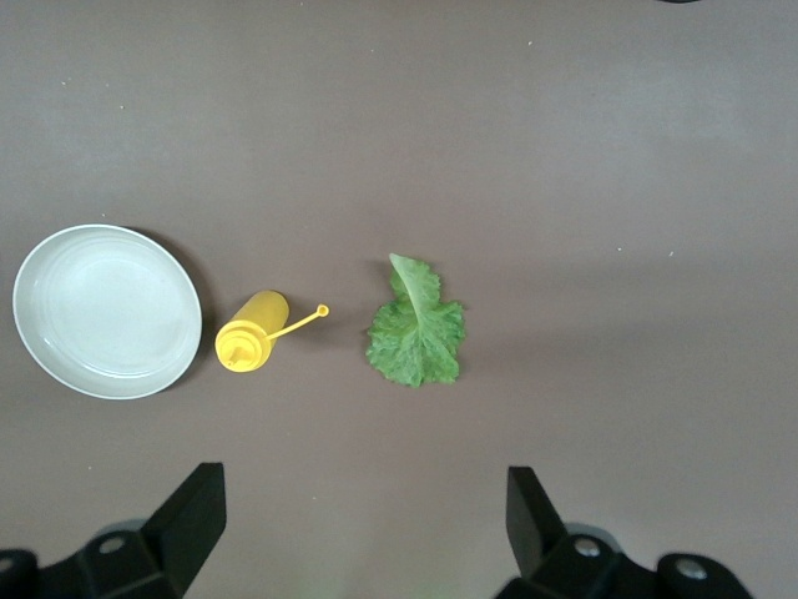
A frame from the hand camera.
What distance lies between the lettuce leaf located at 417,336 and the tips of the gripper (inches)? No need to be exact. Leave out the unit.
15
